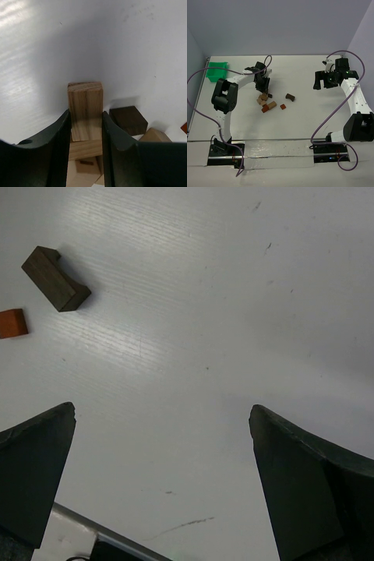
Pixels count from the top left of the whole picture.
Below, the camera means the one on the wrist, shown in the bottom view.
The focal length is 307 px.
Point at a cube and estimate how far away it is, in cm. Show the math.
Position in the image: (10, 323)
Edges: (7, 310), (13, 337)
Size in pixels = √((13 - 7)² + (337 - 310)²) = 28 px
Physical size ≈ 3.0 cm
Distance = focal length × physical size / size in pixels = 307 × 3.0 / 28 = 32.9 cm
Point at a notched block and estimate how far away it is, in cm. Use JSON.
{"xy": [55, 278], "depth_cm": 29.5}
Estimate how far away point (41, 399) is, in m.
0.370
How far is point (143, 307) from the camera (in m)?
0.310
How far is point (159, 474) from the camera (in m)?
0.353
